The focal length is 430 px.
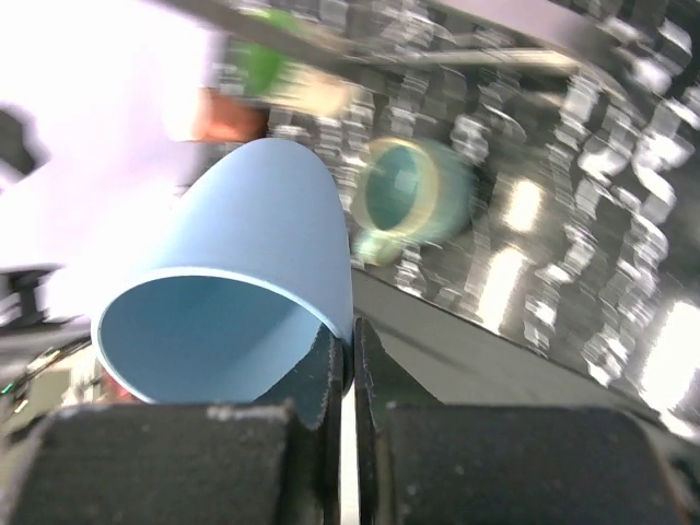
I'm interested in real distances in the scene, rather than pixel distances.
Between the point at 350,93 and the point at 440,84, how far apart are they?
0.390 feet

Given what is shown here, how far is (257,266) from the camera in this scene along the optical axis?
11.2 cm

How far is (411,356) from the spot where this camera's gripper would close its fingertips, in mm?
378

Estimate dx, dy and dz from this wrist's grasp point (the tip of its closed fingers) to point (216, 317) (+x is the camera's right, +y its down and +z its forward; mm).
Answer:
(-53, 1, 20)

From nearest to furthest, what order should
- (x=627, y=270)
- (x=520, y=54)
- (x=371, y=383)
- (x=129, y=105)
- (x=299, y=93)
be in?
1. (x=371, y=383)
2. (x=627, y=270)
3. (x=520, y=54)
4. (x=299, y=93)
5. (x=129, y=105)

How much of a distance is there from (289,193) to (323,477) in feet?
0.330

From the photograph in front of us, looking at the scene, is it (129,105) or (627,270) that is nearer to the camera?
(627,270)

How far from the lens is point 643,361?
14.01 inches

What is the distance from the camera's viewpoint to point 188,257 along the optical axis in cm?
11.2

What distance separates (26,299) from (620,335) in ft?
2.383

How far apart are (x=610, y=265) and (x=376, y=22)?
1.282 ft

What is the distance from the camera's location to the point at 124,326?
132 millimetres

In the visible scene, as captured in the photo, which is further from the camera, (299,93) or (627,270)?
(299,93)

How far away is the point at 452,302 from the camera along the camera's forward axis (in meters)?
0.474

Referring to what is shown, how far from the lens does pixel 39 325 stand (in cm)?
60.7

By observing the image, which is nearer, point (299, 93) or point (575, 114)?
point (575, 114)

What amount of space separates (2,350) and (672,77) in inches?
33.43

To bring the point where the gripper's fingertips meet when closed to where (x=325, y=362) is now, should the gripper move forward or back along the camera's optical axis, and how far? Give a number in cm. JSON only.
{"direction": "back", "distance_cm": 5.1}

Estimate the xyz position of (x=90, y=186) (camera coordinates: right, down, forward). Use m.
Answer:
(-0.466, -0.142, 0.749)

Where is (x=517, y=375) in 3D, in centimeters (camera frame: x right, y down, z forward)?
(16.3, 10.8, 42.6)

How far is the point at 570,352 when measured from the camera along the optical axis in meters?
0.394

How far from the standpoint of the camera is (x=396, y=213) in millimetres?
472

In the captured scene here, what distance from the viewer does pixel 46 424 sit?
0.034 metres

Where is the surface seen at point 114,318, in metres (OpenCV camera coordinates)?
(-0.072, 0.015, 0.127)

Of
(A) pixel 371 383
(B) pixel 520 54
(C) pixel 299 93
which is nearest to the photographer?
(A) pixel 371 383

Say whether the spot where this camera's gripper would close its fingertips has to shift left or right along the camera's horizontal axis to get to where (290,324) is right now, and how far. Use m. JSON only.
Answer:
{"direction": "left", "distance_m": 0.024}

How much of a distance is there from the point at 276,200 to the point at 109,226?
792 mm
